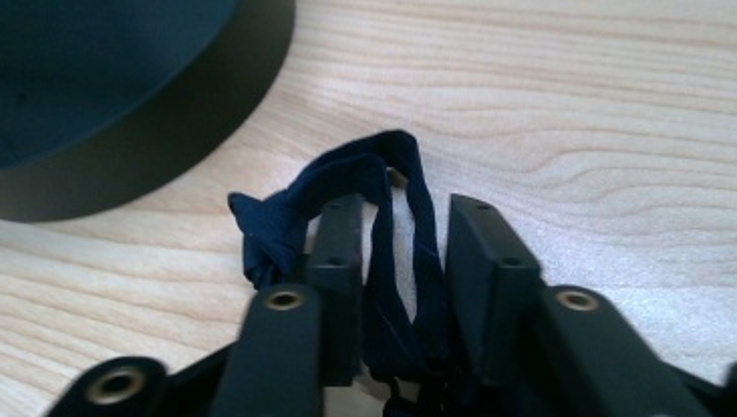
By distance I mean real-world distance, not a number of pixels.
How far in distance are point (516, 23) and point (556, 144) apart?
49mm

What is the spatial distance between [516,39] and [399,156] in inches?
2.75

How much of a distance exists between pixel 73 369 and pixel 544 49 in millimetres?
166

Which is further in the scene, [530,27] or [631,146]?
[530,27]

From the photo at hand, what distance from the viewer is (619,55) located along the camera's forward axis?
0.134 meters

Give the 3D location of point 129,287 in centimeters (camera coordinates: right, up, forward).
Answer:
(-6.8, -2.2, 12.4)

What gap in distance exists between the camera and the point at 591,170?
11.9cm

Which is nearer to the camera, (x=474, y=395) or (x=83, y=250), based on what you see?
(x=474, y=395)

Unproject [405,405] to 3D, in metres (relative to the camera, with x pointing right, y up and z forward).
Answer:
(0.007, -0.038, 0.083)

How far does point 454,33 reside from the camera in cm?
14.7

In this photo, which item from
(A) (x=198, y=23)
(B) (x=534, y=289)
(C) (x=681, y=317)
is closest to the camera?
(B) (x=534, y=289)

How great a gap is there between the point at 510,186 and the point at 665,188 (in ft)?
0.128

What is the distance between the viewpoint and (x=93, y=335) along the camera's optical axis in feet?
0.391

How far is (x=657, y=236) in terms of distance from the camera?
10.8 centimetres

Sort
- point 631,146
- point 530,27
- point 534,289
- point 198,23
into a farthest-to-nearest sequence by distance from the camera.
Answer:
point 198,23
point 530,27
point 631,146
point 534,289

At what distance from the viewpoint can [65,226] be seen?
0.137 meters

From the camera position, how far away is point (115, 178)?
4.94 inches

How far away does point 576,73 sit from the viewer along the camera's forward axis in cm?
13.3

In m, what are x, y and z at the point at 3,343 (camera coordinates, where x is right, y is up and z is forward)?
(-0.103, -0.038, 0.122)

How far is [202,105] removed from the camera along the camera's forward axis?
0.413 ft

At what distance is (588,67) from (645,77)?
0.016 meters

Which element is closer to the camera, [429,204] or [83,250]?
[429,204]

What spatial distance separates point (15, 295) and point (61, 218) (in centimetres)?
2.5
